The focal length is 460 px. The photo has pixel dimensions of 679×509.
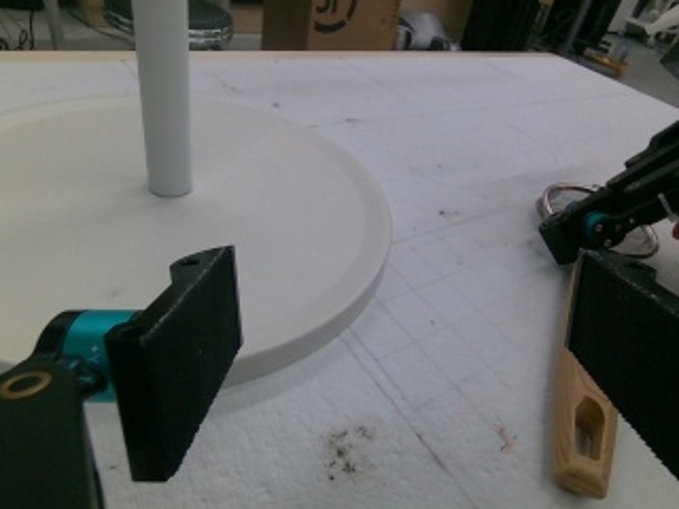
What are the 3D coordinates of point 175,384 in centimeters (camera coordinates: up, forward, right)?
(-2.0, 7.2, -2.5)

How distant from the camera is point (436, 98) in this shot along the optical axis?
1.360 feet

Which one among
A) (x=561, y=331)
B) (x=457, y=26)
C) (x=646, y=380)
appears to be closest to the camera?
(x=646, y=380)

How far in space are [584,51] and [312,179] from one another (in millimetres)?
3635

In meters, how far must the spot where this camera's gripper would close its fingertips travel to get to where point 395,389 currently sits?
0.067

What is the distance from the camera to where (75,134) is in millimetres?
242

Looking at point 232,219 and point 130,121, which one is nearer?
point 232,219

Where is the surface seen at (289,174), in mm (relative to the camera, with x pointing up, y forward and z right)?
(43, 248, -26)

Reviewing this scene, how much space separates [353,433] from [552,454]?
0.230 feet

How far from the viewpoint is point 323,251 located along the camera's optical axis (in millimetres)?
204

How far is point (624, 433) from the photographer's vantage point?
16.6cm

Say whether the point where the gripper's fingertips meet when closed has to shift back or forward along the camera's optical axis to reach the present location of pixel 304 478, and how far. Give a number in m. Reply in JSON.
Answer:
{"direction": "forward", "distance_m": 0.023}

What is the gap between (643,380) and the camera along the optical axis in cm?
7.8

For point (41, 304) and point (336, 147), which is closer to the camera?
point (41, 304)

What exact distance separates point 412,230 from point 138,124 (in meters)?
0.163

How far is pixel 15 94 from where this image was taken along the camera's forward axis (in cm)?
28.7

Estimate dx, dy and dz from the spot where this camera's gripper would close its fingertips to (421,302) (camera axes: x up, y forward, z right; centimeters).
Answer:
(-1.4, 9.1, 2.1)

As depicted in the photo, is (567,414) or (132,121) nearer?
(567,414)

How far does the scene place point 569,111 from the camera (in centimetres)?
46.2

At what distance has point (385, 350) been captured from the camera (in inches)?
7.05

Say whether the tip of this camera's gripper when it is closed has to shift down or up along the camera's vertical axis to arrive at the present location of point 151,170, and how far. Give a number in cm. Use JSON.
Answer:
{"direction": "up", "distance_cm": 4.5}

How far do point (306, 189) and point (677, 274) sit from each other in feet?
0.719

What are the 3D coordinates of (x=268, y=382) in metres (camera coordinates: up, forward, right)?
(-0.044, 0.160, -0.024)

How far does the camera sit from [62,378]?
0.205 ft

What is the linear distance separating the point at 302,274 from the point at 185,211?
63mm

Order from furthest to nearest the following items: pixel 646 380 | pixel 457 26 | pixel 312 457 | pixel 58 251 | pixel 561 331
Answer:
1. pixel 457 26
2. pixel 561 331
3. pixel 58 251
4. pixel 312 457
5. pixel 646 380

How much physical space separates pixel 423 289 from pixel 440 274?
0.016 m
